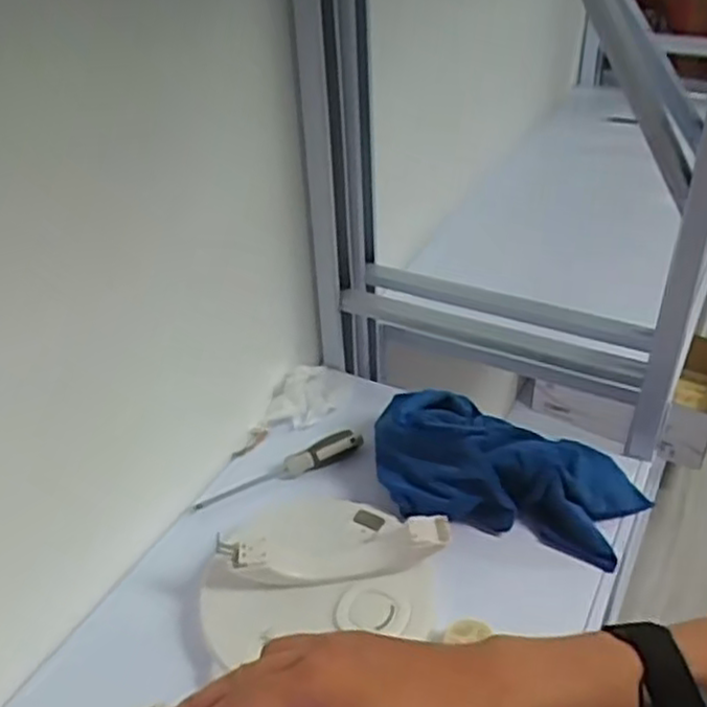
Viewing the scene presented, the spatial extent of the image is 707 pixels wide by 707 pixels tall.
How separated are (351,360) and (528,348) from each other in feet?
0.79

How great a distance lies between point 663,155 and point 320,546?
1.481 ft

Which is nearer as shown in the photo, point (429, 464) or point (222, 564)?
point (222, 564)

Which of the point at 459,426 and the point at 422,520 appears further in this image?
the point at 459,426

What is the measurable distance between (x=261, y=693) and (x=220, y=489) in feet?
1.49

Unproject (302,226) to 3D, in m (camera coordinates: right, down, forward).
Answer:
(-0.059, -0.147, 0.874)

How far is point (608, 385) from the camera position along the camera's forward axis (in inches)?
36.05

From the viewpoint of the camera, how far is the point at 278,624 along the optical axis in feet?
2.13

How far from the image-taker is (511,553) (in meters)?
0.72

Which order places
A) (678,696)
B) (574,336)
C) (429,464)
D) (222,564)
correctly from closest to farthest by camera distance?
(678,696), (222,564), (429,464), (574,336)

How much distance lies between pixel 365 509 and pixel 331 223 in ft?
1.13

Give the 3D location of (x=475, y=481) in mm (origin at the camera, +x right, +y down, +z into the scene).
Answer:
(114, 120, 707)

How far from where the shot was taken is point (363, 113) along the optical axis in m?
0.84

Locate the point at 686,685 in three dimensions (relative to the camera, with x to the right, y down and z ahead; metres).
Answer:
(0.164, 0.163, 0.373)

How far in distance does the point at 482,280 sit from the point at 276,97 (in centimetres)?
150.3

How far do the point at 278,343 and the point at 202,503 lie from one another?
21.8 centimetres

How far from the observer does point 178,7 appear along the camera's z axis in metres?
0.67

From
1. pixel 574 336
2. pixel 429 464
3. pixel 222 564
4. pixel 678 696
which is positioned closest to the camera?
pixel 678 696

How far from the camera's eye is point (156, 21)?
0.69 metres

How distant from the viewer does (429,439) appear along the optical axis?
2.396 ft

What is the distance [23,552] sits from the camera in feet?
2.85

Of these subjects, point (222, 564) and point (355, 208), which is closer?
point (222, 564)

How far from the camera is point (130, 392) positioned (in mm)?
897
